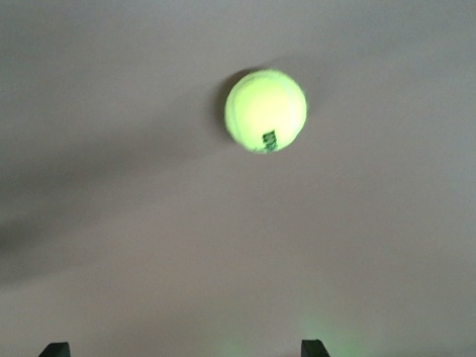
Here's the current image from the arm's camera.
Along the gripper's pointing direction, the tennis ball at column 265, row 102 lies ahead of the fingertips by 15.6 centimeters.
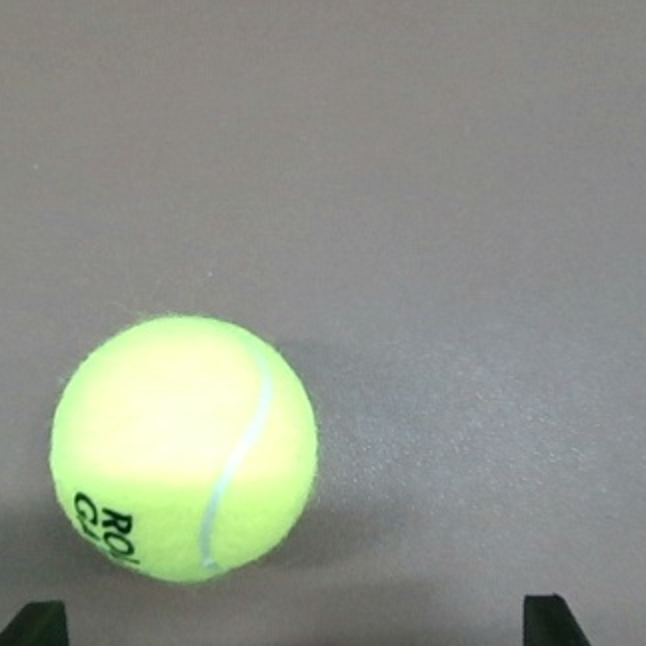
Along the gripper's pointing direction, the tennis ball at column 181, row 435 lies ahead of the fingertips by 1.7 centimeters.
